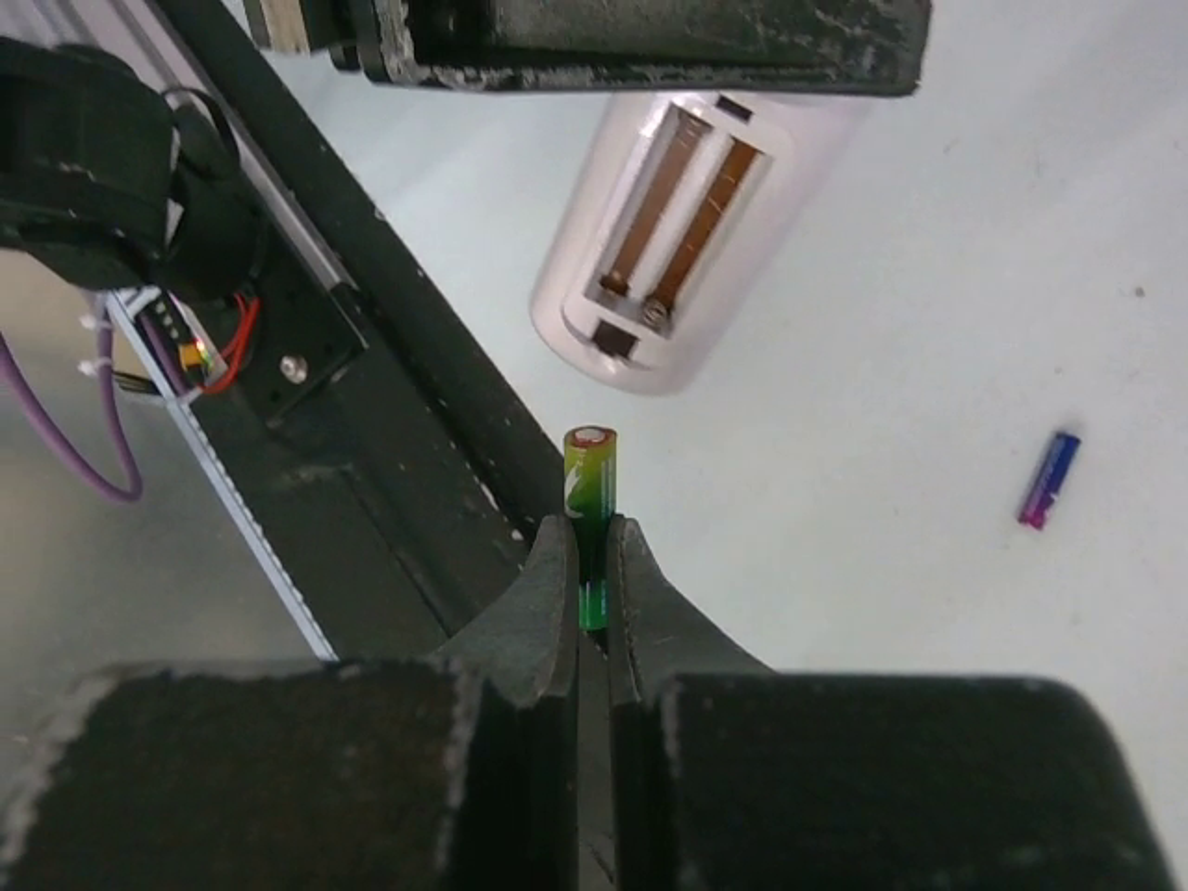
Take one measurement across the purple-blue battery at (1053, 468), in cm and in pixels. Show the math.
Physical span ≈ 4.3 cm
Endpoints: (1029, 525), (1069, 434)
Span in pixels = √((1069 − 1029)² + (525 − 434)²) = 99 px
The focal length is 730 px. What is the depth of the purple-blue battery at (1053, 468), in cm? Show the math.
Depth = focal length × physical span ÷ span in pixels = 730 × 4.3 ÷ 99 = 31.7 cm
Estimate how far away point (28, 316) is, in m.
0.461
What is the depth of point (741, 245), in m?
0.147
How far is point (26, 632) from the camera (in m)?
0.431
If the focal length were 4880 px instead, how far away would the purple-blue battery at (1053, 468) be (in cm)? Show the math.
Depth = focal length × physical span ÷ span in pixels = 4880 × 4.3 ÷ 99 = 212.0 cm
